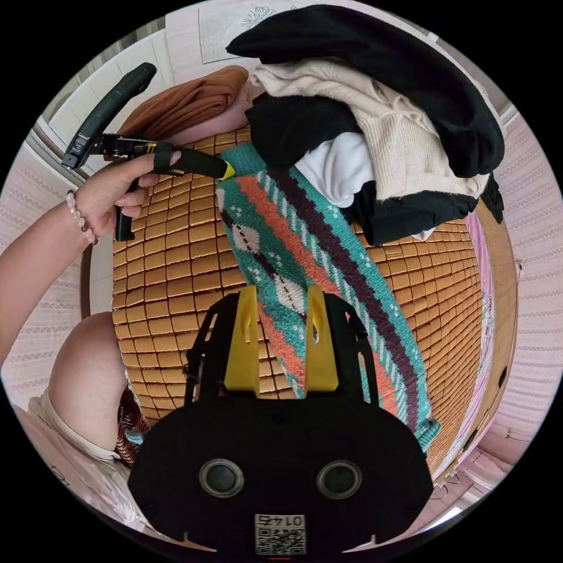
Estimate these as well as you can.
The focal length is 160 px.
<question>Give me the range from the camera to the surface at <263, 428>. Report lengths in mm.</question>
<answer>40</answer>
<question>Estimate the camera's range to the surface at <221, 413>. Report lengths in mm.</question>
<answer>43</answer>
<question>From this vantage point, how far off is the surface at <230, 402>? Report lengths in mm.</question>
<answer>47</answer>
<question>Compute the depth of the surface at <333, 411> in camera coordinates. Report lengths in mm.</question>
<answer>44</answer>
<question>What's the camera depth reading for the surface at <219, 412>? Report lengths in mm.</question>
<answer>44</answer>
